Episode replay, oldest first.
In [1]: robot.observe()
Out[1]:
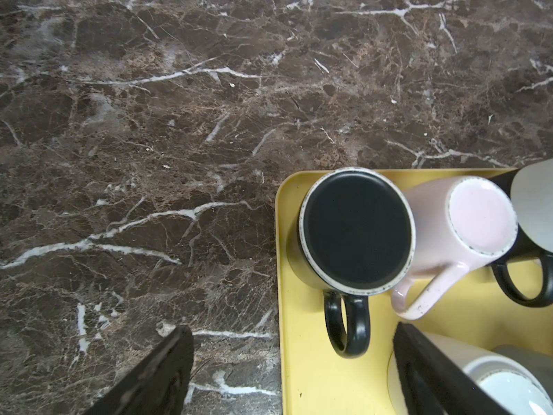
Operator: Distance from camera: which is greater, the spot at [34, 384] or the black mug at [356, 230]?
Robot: Probably the spot at [34, 384].
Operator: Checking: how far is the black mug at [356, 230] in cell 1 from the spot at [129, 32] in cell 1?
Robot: approx 355 mm
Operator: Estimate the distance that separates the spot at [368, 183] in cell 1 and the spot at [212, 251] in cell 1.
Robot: 163 mm
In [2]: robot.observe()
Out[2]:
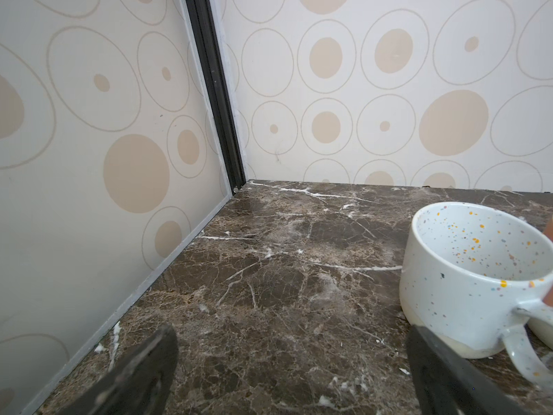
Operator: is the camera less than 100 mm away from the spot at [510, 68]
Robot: no
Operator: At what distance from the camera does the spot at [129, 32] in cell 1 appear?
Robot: Maybe 304 mm.
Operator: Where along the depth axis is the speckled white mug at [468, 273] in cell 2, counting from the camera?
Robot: The speckled white mug at [468, 273] in cell 2 sits about 140 mm away.
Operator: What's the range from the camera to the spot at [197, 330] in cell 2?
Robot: That's 243 mm.
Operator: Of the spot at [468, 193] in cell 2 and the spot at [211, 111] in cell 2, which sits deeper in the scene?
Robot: It's the spot at [211, 111] in cell 2.
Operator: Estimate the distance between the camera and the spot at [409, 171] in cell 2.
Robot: Close to 448 mm.
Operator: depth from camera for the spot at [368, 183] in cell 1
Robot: 156 mm or so.
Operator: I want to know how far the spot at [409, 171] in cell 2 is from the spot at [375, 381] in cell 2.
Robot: Roughly 382 mm.
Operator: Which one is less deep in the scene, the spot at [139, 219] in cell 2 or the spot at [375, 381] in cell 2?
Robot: The spot at [375, 381] in cell 2 is in front.
